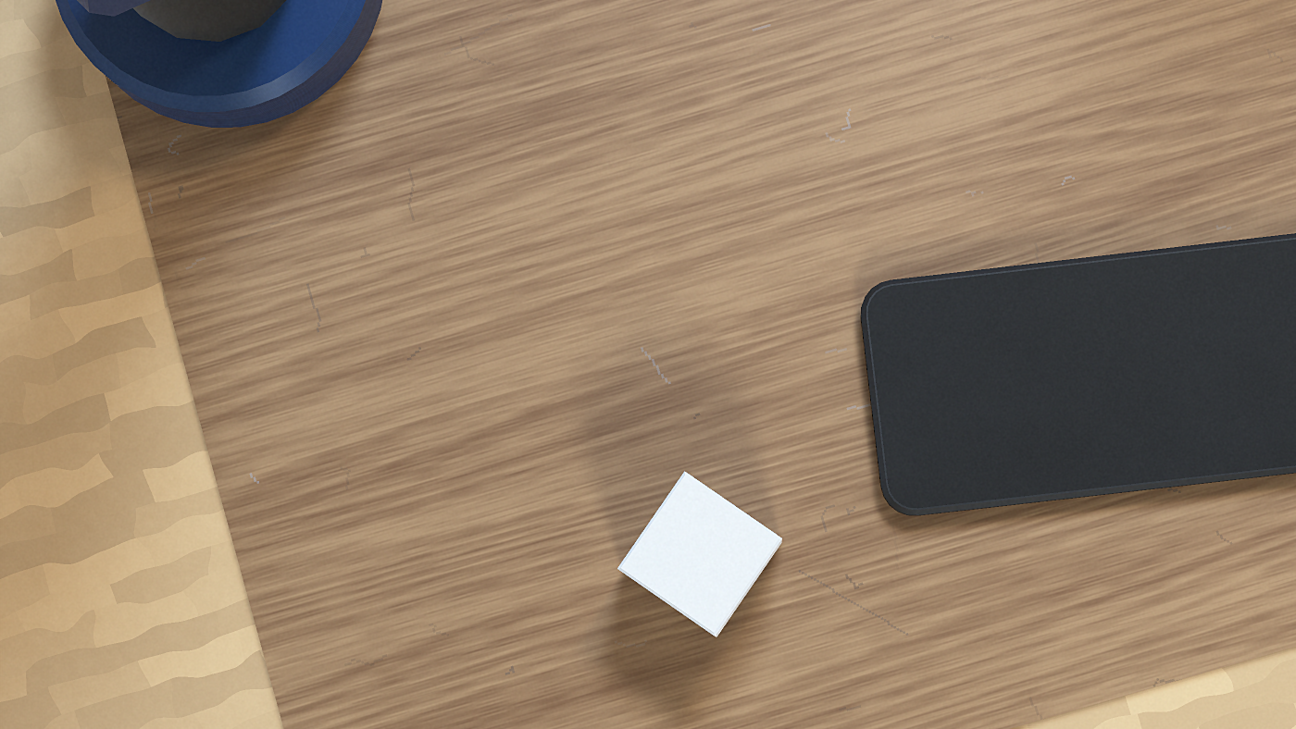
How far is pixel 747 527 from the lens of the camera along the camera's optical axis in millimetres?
887

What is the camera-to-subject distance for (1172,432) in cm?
91.1

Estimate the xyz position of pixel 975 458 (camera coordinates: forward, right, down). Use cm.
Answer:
(91.2, 9.7, 2.8)

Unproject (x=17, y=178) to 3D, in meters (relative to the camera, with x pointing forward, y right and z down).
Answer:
(0.941, -0.192, -0.057)

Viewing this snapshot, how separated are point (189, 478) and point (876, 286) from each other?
21.4 centimetres

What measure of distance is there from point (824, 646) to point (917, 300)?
0.106 m

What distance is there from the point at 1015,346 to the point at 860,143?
0.254 feet

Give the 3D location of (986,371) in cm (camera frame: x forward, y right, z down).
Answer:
(91.5, 10.0, 0.2)

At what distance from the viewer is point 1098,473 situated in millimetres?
910

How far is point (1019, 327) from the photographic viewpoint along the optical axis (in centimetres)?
91.5

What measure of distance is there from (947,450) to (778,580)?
2.50 inches

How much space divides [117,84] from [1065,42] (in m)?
0.283

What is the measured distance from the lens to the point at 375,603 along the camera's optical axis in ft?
3.030

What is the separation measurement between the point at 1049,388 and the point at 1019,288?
0.031m

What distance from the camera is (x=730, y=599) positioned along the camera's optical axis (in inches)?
34.86

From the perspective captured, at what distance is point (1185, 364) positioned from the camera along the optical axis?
0.912 metres

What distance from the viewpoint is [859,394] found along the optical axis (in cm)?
92.4

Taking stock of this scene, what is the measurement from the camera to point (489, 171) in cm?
93.4
